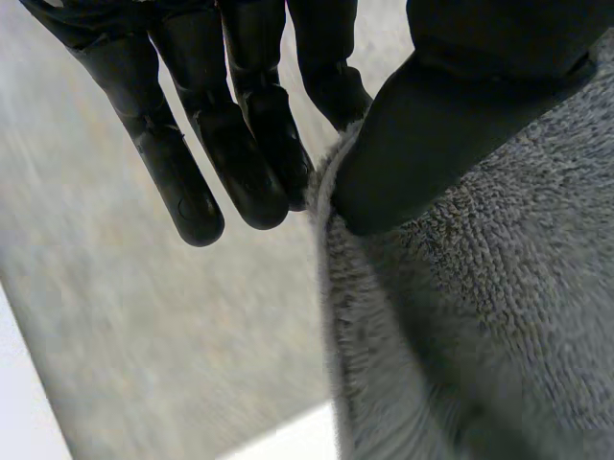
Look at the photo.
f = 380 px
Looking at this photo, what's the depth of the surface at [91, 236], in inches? ~25 inches.
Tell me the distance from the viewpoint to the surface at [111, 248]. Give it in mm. ~631 millimetres.
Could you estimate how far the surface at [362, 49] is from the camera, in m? ~0.74 metres.
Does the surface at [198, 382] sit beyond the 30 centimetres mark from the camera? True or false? True.
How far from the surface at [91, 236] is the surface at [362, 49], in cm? ~61 centimetres.
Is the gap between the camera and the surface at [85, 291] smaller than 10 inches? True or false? False.
